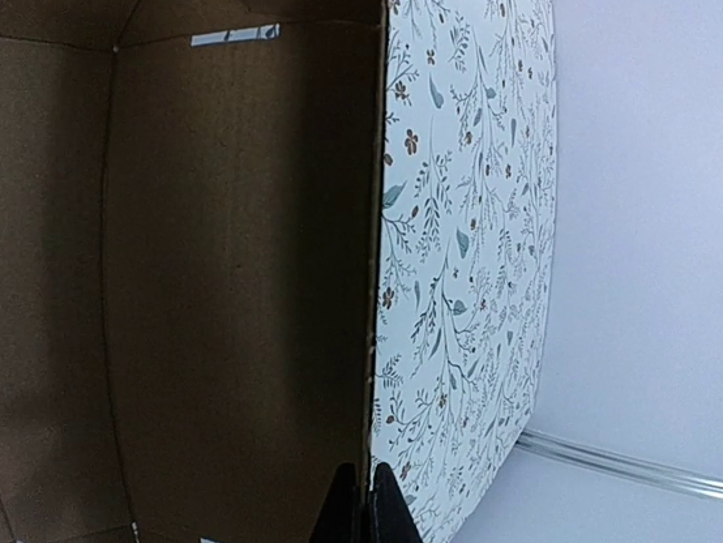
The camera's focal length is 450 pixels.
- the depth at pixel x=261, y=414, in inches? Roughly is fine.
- 5 inches
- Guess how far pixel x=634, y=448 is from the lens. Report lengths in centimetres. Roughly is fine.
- 67 centimetres
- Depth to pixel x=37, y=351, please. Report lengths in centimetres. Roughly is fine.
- 12 centimetres
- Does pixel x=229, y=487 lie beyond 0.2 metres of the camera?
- No
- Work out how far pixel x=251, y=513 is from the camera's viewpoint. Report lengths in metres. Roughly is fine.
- 0.14 metres
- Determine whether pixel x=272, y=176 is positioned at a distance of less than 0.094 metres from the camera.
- No
